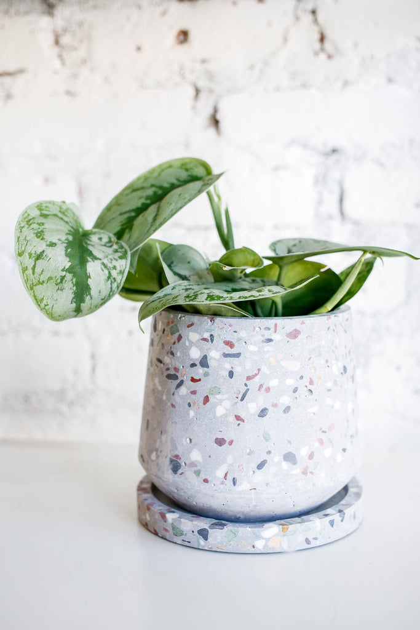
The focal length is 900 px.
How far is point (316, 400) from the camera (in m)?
0.530
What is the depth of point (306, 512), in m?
0.554
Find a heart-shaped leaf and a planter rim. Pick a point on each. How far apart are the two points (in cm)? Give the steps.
Heart-shaped leaf: at (210, 294), depth ≈ 49.0 cm
Planter rim: at (257, 319), depth ≈ 51.9 cm
Gap in the image plane ≈ 3.1 cm
Depth gap = 51.9 − 49.0 = 2.9 cm
Total distance = √(gap in the image plane² + depth gap²) = √(3.1² + 2.9²) = 4.2 cm
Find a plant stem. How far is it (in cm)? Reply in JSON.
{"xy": [219, 221], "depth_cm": 59.5}
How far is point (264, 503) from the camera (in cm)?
52.5
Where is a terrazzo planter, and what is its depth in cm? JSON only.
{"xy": [251, 412], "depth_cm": 51.9}
